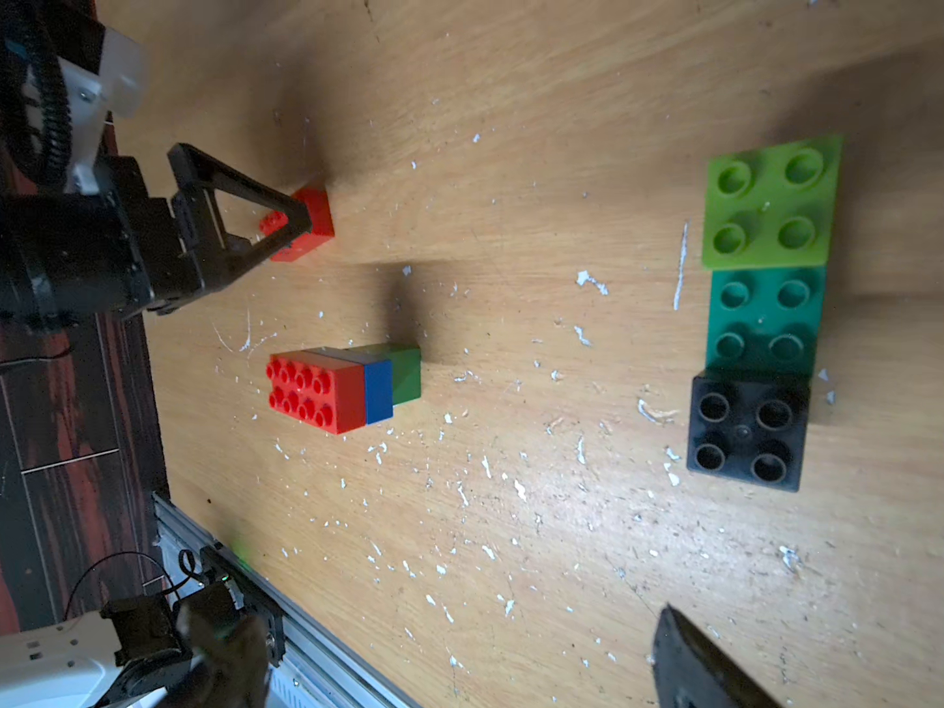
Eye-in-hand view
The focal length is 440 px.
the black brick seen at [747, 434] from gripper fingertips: 0.108 m
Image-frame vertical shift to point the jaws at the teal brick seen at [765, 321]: Up
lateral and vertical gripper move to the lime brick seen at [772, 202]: Right by 0.090 m; up by 0.076 m
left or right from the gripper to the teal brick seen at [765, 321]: Right
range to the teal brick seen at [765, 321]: 0.144 m
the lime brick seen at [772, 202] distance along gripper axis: 0.071 m
